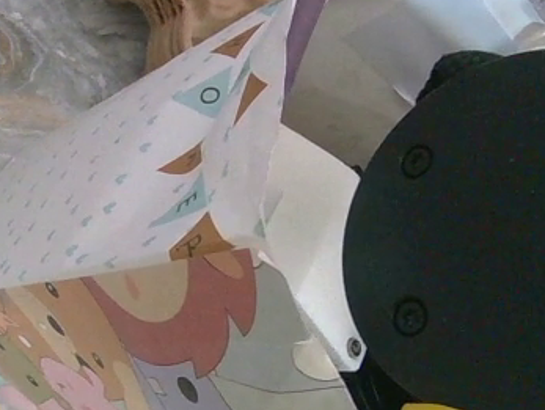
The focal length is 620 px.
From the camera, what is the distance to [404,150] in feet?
0.354

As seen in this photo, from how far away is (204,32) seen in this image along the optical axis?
38.0cm

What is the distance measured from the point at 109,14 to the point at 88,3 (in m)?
0.016

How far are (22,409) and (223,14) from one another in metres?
0.259

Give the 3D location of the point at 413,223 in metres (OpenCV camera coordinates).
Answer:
(0.022, 0.003, 0.102)

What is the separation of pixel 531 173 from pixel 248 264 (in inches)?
2.00

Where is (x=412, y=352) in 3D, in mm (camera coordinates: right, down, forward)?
(21, 22, 96)

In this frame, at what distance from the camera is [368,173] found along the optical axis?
0.113m

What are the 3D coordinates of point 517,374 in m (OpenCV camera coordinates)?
(0.032, 0.022, 0.085)

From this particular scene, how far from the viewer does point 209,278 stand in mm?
127

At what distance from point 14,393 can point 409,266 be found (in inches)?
11.29

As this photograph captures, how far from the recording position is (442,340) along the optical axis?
93 millimetres

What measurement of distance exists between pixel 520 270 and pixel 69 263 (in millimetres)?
121

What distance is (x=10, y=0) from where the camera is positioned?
354 millimetres

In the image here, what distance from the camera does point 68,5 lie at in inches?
15.07

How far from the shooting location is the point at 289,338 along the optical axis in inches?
4.84

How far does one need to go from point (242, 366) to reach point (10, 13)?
30.2cm

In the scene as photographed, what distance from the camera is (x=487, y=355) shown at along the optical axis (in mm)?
88

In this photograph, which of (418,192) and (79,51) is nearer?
(418,192)
